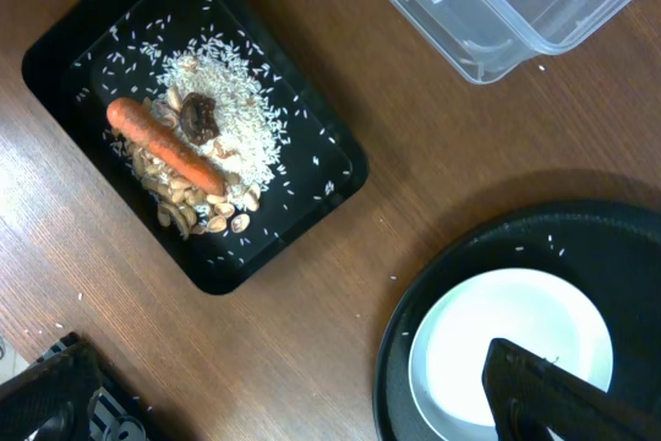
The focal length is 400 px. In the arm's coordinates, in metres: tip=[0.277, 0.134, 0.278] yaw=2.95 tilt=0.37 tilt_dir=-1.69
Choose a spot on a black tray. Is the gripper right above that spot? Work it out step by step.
Black tray: pixel (64, 63)
Going straight down, the gripper lands at: (302, 233)
Gap right in the picture ≈ -0.221 m
Gap up in the picture ≈ 0.156 m
Picture right, in the arm's axes = (cos(yaw), sin(yaw)) = (cos(2.95), sin(2.95)) = (-0.982, 0.190)
Picture up, in the arm's axes = (-sin(yaw), cos(yaw)) = (-0.190, -0.982)
Move = gap right × picture right + gap up × picture up = -0.221 × (-0.982, 0.190) + 0.156 × (-0.190, -0.982) = (0.187, -0.195) m
New position = tip + move = (0.277, 0.134) + (0.187, -0.195) = (0.464, -0.061) m
Length of the move = √(0.187² + (-0.195)²) = 0.270 m
Lined up (within 0.02 m)? 0.270 ≥ 0.02, so no
